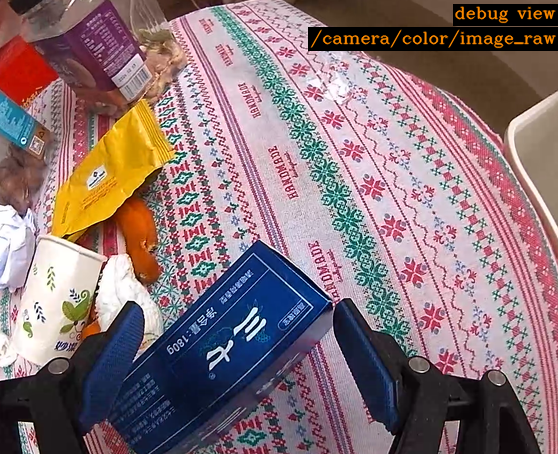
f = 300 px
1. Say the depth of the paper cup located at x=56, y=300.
0.131 m
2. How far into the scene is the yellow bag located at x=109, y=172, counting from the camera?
0.189 m
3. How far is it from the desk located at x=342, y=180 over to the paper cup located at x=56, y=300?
0.187 m
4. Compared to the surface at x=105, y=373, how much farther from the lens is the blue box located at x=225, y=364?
0.032 m
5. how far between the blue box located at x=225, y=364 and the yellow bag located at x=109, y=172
0.163 m
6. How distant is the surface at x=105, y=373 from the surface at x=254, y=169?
0.157 m
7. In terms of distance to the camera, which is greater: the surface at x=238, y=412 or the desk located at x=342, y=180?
The desk located at x=342, y=180
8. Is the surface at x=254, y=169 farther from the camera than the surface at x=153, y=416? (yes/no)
Yes
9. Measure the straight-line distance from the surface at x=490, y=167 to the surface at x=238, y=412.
0.220 m
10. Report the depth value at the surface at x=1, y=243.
0.166 m
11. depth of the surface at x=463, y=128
0.191 m
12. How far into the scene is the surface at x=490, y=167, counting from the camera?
0.172 m
